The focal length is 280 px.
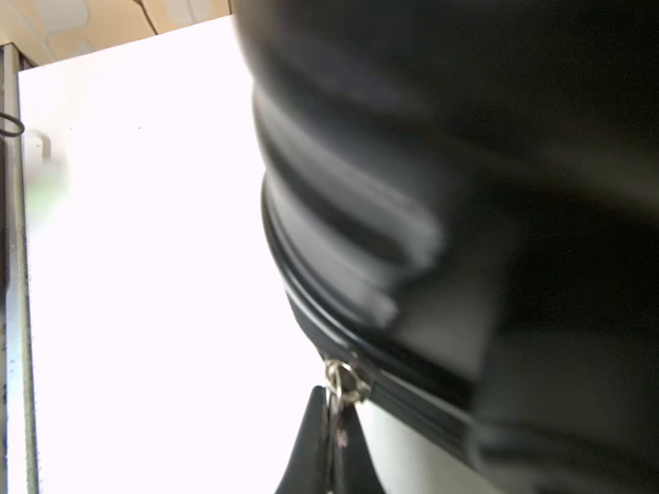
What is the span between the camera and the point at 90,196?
0.809 ft

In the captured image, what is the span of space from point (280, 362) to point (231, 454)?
0.053 m

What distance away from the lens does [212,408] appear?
169mm

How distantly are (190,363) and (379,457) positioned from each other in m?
0.129

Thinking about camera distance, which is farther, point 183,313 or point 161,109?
point 161,109

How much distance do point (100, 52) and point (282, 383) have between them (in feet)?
1.591

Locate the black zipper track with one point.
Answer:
(414, 376)

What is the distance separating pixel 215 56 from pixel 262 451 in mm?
428

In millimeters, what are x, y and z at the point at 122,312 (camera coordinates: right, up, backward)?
(-151, -44, -196)

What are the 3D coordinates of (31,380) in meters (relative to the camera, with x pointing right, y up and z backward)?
(-0.193, -0.080, -0.173)

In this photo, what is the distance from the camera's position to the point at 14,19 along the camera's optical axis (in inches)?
14.45

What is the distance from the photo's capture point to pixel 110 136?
287 millimetres

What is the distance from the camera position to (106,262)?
21.5 centimetres

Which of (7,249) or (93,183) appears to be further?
(93,183)

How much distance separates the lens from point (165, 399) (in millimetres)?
170

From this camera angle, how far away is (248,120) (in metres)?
0.305

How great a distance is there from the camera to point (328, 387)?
0.088 m

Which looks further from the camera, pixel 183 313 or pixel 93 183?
pixel 93 183
